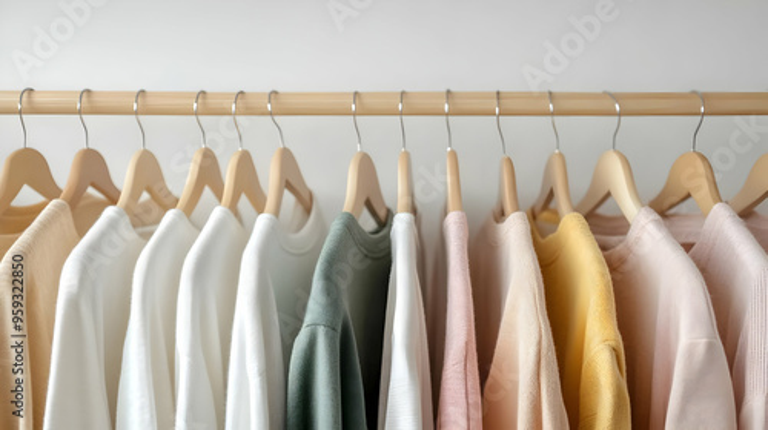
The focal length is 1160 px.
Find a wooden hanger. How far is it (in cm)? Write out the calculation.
Location: (364, 181)
Edge pixels: (352, 94), (378, 224)
Size in the image = sqrt((378 - 352)**2 + (224 - 94)**2) = 133 px
Actual size ~ 20.0 cm
Depth = focal length * actual size / size in the image = 1160 * 20.0 / 133 = 174.4 cm
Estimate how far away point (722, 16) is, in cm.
209.0
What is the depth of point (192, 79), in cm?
211.4
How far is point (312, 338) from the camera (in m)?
1.468
